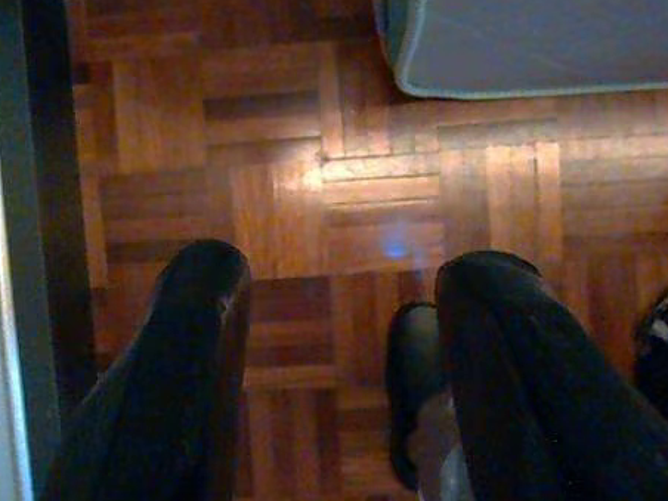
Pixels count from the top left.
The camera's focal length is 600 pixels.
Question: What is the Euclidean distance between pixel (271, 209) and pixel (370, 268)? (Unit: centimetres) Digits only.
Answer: 12.5

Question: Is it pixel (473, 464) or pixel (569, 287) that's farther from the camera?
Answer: pixel (569, 287)

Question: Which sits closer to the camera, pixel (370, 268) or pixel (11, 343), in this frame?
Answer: pixel (11, 343)

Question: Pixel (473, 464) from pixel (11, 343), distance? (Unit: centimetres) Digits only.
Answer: 59.0

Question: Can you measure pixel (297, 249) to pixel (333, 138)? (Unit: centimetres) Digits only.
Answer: 12.5

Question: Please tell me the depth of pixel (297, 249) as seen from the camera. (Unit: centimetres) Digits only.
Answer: 65.5

